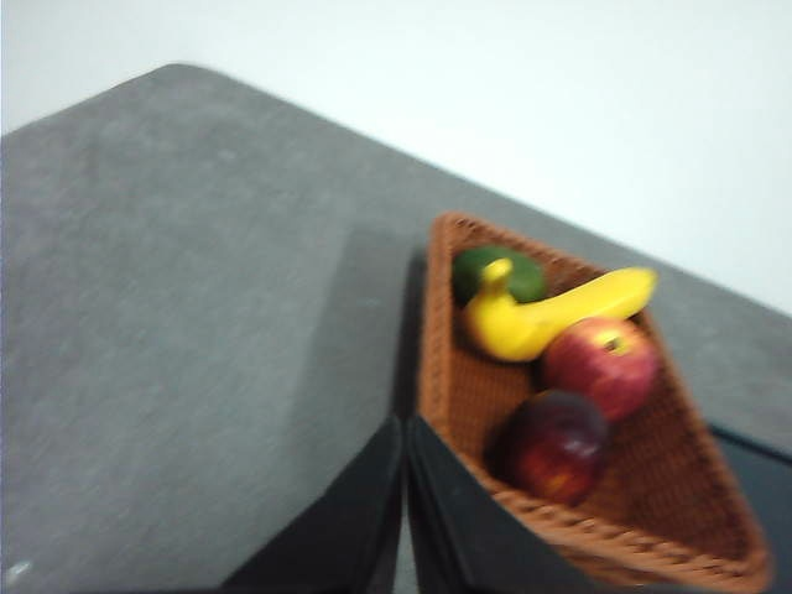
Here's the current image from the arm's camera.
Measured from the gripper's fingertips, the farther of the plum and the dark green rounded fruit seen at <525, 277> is the dark green rounded fruit.
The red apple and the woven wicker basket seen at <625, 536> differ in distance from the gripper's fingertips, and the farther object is the red apple.
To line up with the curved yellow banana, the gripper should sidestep right.
